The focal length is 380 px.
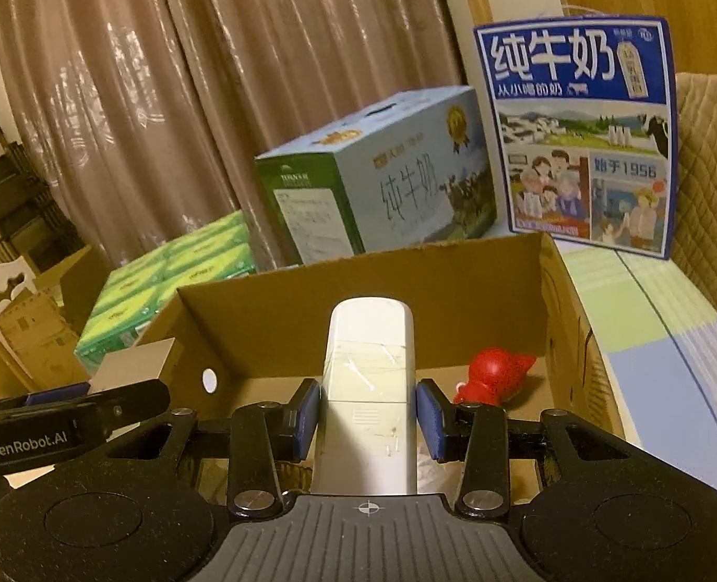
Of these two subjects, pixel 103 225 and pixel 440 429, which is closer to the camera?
pixel 440 429

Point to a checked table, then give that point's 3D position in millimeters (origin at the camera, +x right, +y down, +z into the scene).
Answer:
[682,351], at (294, 54, 262)

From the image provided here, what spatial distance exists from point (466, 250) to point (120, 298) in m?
0.45

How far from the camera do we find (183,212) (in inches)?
56.61

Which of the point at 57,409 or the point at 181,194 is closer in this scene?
the point at 57,409

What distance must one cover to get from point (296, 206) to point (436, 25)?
3.396 ft

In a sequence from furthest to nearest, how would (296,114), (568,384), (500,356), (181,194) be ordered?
(181,194) > (296,114) > (500,356) > (568,384)

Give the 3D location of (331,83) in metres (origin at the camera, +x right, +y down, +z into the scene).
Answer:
(-0.091, -0.678, 1.147)

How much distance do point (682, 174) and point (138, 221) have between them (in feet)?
5.77

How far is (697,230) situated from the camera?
0.42 meters

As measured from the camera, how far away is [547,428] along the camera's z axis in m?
0.08

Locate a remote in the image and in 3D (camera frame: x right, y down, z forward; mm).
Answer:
[369,392], at (4, 37, 138)

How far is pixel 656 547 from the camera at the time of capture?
0.04m

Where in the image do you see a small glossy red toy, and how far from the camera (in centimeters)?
(493, 371), 27.8 centimeters

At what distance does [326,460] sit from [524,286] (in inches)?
8.46

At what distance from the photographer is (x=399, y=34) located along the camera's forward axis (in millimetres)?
1073

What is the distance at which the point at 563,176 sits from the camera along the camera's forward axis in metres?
0.40

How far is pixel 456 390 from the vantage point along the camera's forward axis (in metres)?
0.32

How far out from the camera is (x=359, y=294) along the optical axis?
311 millimetres

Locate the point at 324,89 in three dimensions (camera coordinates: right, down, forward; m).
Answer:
(-0.115, -0.660, 1.159)
